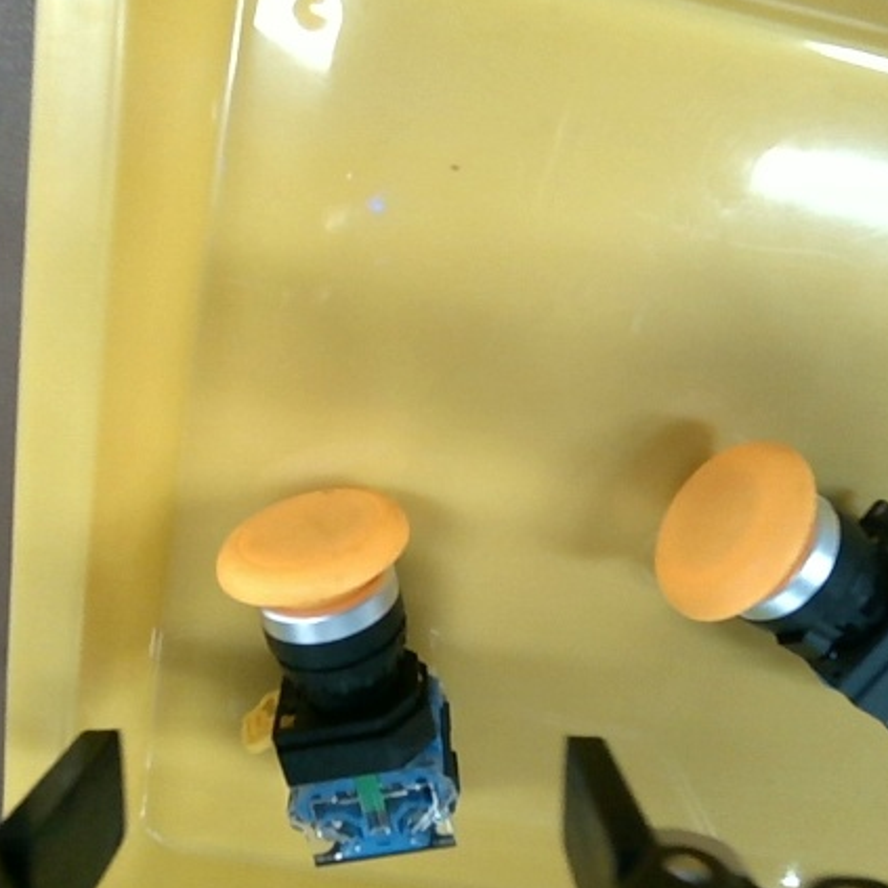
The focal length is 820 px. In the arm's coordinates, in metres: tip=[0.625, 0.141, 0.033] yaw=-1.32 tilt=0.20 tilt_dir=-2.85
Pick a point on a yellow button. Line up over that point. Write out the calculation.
Yellow button: pixel (332, 660)
Going straight down, the gripper lands at: (351, 743)
Offset right in the picture ≈ -0.004 m
Offset up in the picture ≈ 0.022 m
Picture right, in the arm's axes = (cos(yaw), sin(yaw)) = (cos(-1.32), sin(-1.32)) = (0.248, -0.969)
Picture up, in the arm's axes = (-sin(yaw), cos(yaw)) = (0.969, 0.248)
Move = offset right × picture right + offset up × picture up = -0.004 × (0.248, -0.969) + 0.022 × (0.969, 0.248) = (0.020, 0.009) m
Target = tip + move = (0.625, 0.141) + (0.020, 0.009) = (0.645, 0.150) m
Distance to move = √(0.020² + 0.009²) = 0.022 m
Lined up already (within 0.02 m)? 0.022 ≥ 0.02, so no
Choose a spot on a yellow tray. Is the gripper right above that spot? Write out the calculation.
Yellow tray: pixel (567, 271)
Going straight down, the gripper lands at: (351, 743)
Offset right in the picture ≈ 0.045 m
Offset up in the picture ≈ 0.093 m
Picture right, in the arm's axes = (cos(yaw), sin(yaw)) = (cos(-1.32), sin(-1.32)) = (0.248, -0.969)
Picture up, in the arm's axes = (-sin(yaw), cos(yaw)) = (0.969, 0.248)
Move = offset right × picture right + offset up × picture up = 0.045 × (0.248, -0.969) + 0.093 × (0.969, 0.248) = (0.101, -0.021) m
Target = tip + move = (0.625, 0.141) + (0.101, -0.021) = (0.726, 0.120) m
Distance to move = √(0.101² + (-0.021)²) = 0.103 m
Lined up (within 0.02 m)? 0.103 ≥ 0.02, so no
